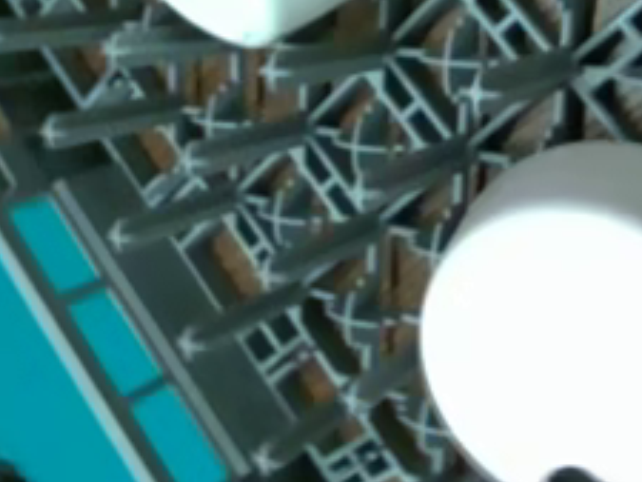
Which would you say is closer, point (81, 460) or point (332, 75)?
point (332, 75)

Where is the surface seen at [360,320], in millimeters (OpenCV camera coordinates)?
(17, 35, 418)

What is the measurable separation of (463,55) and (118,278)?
0.185m

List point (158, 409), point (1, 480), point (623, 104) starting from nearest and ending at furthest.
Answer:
point (1, 480)
point (623, 104)
point (158, 409)

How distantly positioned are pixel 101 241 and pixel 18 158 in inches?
2.18

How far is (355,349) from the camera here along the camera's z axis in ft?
1.414

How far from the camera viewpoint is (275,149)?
0.383m

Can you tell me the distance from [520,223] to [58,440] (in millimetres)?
393

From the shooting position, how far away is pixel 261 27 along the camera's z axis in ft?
1.019

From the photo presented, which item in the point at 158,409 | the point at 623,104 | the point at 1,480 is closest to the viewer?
the point at 1,480

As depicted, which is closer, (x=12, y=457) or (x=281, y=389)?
(x=281, y=389)

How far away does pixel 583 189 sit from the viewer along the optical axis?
273 millimetres

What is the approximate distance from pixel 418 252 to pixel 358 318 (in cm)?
4.5

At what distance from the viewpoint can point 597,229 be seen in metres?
0.261

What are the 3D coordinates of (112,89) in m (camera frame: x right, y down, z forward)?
(-0.102, -0.074, 0.443)

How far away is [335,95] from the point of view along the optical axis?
1.267 feet

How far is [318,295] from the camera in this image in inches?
16.65

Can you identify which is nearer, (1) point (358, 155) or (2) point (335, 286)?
(1) point (358, 155)

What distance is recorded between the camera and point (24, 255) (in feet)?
1.306

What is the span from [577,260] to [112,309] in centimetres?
31.3

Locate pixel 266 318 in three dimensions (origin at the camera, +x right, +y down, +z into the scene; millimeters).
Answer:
(-24, 33, 406)

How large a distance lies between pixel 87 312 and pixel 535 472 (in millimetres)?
311

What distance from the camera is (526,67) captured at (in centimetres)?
31.8
